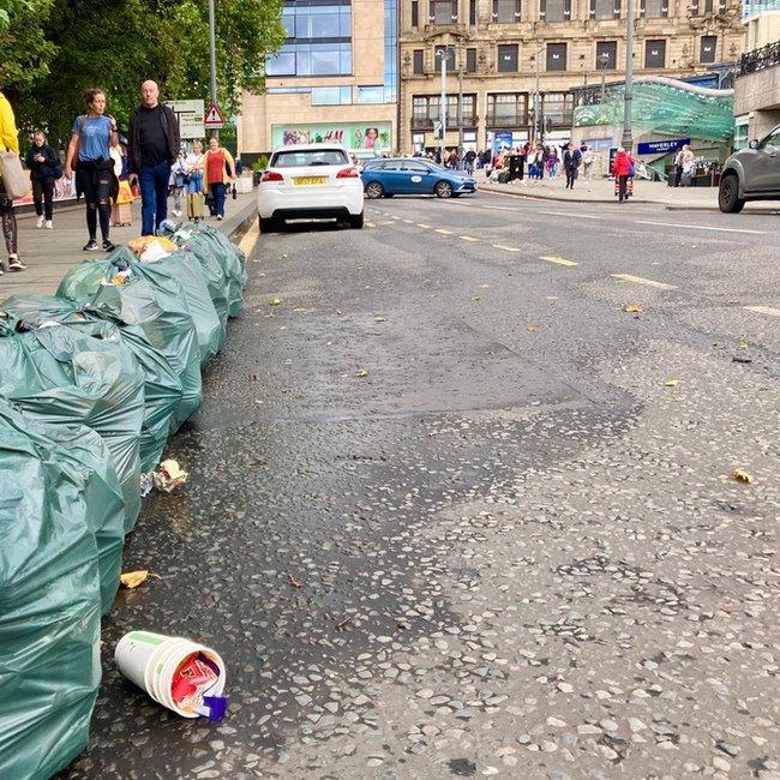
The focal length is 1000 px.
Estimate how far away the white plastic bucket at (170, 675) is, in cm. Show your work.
Edges: (113, 658), (226, 695)
True span: about 25.8 cm
Apparent span = sqrt((226 - 113)^2 + (695 - 658)^2) = 119 px
Depth = focal length * true span / apparent span = 1000 * 25.8 / 119 = 216.8 cm
